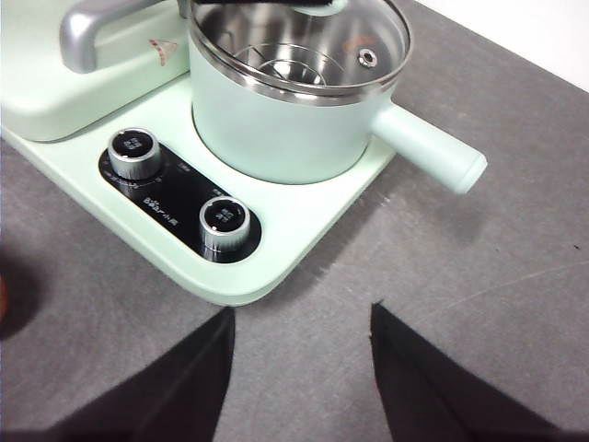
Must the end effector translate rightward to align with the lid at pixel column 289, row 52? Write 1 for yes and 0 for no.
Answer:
0
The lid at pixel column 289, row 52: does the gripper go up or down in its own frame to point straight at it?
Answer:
It's up.
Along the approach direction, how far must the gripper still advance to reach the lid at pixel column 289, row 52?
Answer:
Close to 27.7 cm.
